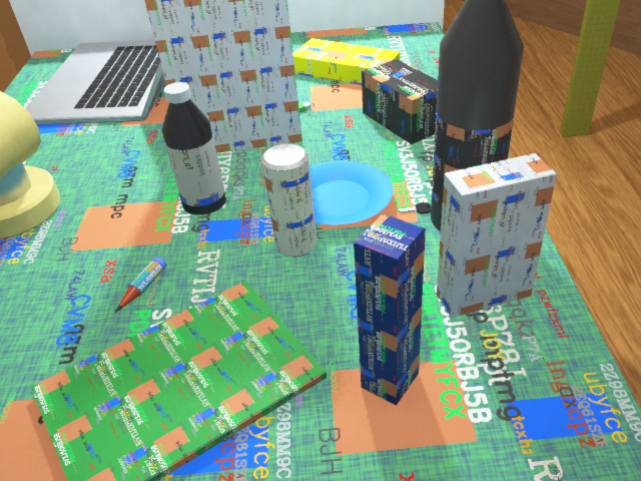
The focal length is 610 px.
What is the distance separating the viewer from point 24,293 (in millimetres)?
743

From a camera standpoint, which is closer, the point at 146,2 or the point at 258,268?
the point at 258,268

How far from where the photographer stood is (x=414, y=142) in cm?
93.6

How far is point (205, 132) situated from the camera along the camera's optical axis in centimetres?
77.2

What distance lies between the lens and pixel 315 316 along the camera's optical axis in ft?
2.221

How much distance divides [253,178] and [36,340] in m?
0.359

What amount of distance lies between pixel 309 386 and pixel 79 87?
0.809 m

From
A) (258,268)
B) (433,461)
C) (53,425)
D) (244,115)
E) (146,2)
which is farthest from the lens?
(244,115)

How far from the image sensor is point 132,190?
2.927ft

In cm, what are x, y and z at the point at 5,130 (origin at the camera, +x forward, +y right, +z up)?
(78.5, -39.4, 13.7)

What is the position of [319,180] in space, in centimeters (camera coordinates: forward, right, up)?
(86.6, -0.1, 8.4)

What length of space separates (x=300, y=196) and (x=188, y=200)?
19.9 centimetres

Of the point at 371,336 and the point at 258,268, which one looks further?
the point at 258,268

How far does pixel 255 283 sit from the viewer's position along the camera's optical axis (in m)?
0.725

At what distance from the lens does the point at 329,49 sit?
1144 mm

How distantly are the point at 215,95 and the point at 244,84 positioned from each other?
45 millimetres

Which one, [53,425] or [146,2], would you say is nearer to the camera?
[53,425]

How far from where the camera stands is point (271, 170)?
0.674 meters

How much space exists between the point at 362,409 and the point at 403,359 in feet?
0.233

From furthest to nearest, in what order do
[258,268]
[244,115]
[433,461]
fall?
[244,115]
[258,268]
[433,461]

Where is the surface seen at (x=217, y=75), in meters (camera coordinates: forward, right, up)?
(0.876, -0.146, 0.234)

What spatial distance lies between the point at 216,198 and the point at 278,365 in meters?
0.298

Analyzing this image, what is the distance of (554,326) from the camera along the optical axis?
63.9cm
